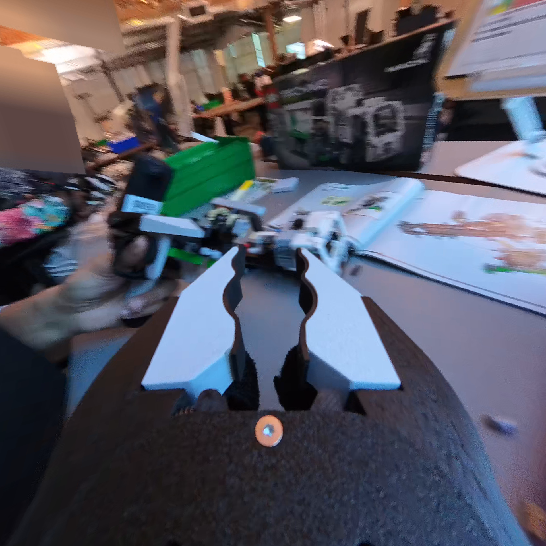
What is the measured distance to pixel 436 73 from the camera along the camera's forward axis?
32.8cm

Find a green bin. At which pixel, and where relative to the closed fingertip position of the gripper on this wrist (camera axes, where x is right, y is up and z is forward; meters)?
(206, 177), offset (-0.163, 0.222, 0.415)

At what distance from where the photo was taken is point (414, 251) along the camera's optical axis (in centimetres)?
26.9

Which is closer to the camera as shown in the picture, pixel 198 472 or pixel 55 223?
pixel 198 472

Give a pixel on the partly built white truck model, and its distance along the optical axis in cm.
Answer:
(313, 236), 24.3 cm

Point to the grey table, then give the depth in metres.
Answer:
[413, 325], 0.207 metres

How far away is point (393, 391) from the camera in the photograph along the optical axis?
0.061 m

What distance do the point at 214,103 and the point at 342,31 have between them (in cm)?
341.3

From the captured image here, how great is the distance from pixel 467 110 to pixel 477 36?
1067 millimetres

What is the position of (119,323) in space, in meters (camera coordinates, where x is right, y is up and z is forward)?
(-0.181, -0.059, 0.270)

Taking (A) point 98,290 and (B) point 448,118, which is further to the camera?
(B) point 448,118

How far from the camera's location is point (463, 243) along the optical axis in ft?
0.852

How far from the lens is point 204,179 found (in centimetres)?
56.7

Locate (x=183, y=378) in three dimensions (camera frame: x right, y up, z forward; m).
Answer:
(-0.025, -0.030, 0.064)

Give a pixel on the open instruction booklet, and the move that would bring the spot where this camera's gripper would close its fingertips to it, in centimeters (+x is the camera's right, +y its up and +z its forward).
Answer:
[443, 230], offset (21.1, 3.7, 13.0)

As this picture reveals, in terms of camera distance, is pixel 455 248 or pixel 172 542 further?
pixel 455 248

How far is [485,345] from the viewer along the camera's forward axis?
18.0 centimetres

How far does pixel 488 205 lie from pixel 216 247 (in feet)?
1.142

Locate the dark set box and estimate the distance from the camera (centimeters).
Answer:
(354, 118), 43.6 centimeters

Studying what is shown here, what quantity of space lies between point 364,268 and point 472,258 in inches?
4.21

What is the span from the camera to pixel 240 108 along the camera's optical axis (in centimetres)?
294.1

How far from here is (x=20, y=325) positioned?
0.840ft
